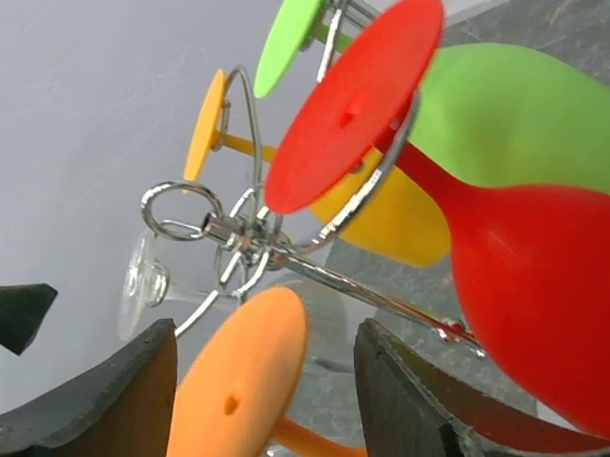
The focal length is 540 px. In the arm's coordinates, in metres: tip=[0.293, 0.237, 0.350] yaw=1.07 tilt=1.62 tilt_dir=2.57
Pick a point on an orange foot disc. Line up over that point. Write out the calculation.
Orange foot disc: at (237, 398)
Where the gripper would land: (296, 341)
Error right in the picture ≈ -0.022 m
Error up in the picture ≈ -0.009 m
Picture right, in the arm's axes = (cos(yaw), sin(yaw)) = (cos(1.07), sin(1.07)) = (0.480, 0.877)
Picture up, in the arm's axes = (-sin(yaw), cos(yaw)) = (-0.877, 0.480)
Move = error right × picture right + error up × picture up = -0.022 × (0.480, 0.877) + (-0.009) × (-0.877, 0.480) = (-0.003, -0.024) m
Target = tip + move = (0.293, 0.237) + (-0.003, -0.024) = (0.290, 0.213) m
Distance to move = √((-0.003)² + (-0.024)²) = 0.024 m
Lined up before the move (within 0.02 m)? 0.024 ≥ 0.02, so no
